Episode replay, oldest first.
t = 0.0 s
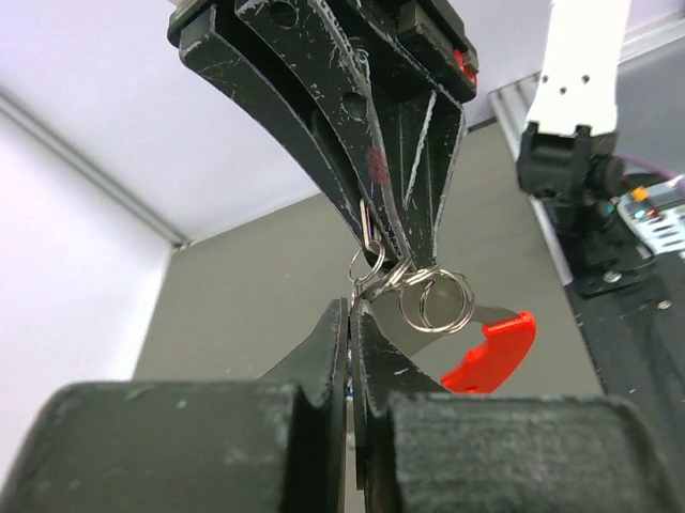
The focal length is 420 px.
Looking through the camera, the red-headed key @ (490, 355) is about 17.8 centimeters away.
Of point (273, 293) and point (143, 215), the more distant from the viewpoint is point (143, 215).
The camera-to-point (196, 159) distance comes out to 80.3 centimeters.
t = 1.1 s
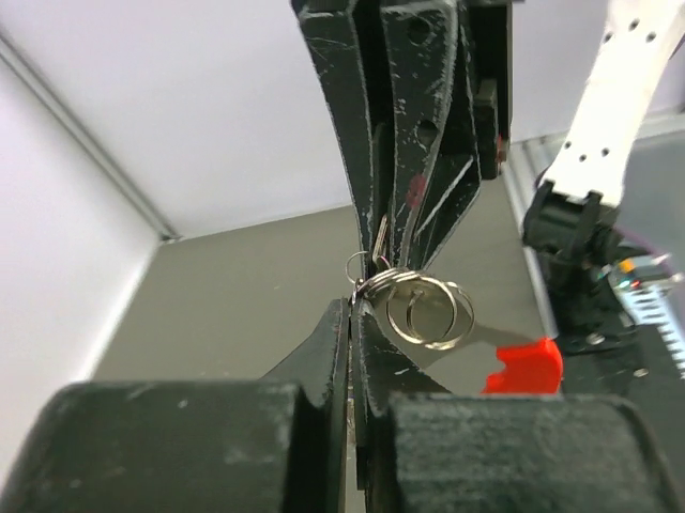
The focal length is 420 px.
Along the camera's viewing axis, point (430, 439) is 3.1 centimeters out.
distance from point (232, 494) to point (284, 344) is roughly 59.8 centimeters
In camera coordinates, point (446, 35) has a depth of 12.4 centimeters.
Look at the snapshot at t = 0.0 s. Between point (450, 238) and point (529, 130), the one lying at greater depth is point (450, 238).
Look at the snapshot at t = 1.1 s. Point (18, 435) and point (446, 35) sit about 77.8 centimeters from each other.
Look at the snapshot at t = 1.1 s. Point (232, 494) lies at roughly 2.9 centimeters from the camera.
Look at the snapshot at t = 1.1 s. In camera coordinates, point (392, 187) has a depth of 16.4 centimeters.
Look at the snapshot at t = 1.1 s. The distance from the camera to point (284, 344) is 61.0 centimeters.
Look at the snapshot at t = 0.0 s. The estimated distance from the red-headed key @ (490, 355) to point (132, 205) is 88.0 centimeters.
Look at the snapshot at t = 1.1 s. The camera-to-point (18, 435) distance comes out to 60.8 centimeters.
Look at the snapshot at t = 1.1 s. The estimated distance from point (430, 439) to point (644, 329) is 53.1 centimeters.
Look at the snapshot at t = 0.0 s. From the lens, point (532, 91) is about 66.0 centimeters away.
